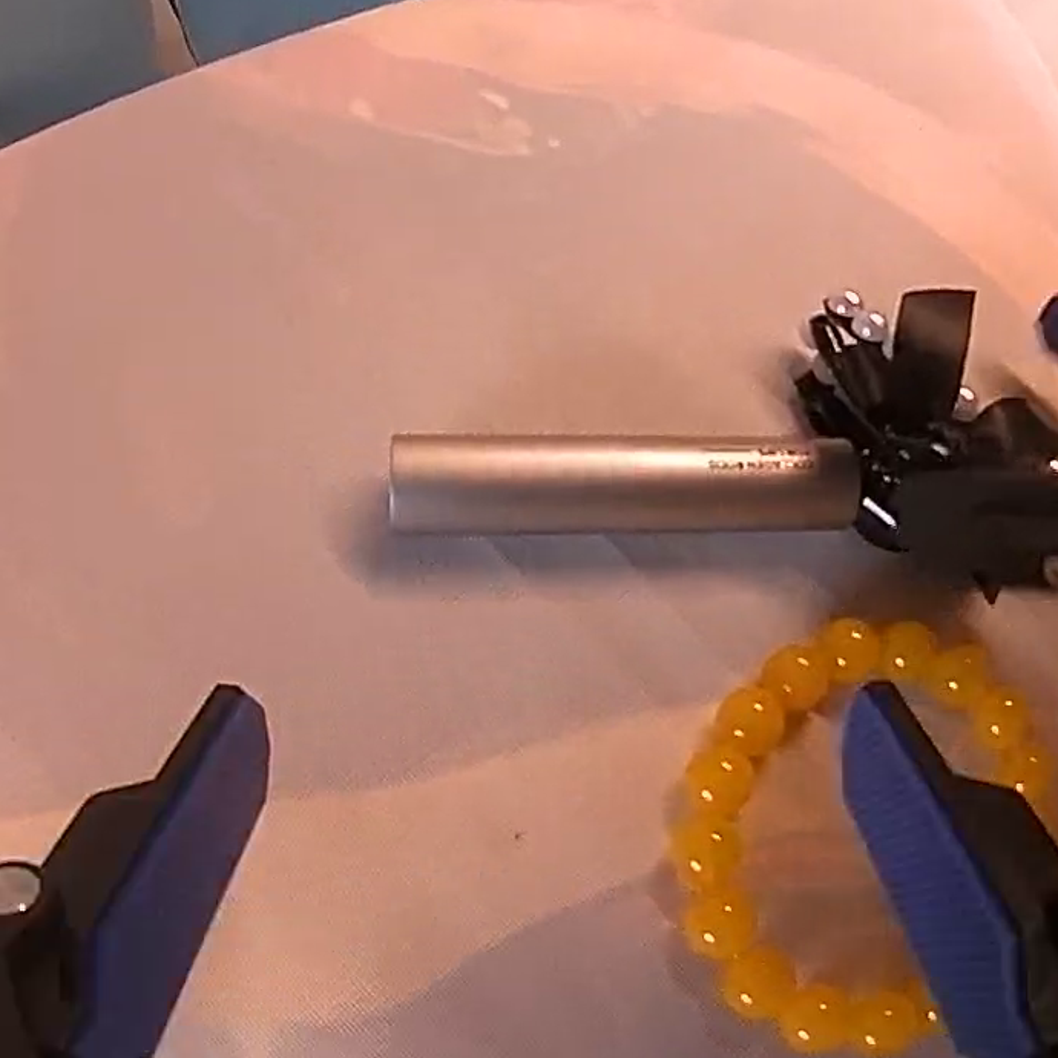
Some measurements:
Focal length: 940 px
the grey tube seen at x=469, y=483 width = 1.6cm
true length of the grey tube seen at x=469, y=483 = 8.3cm
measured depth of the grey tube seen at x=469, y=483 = 15.7cm
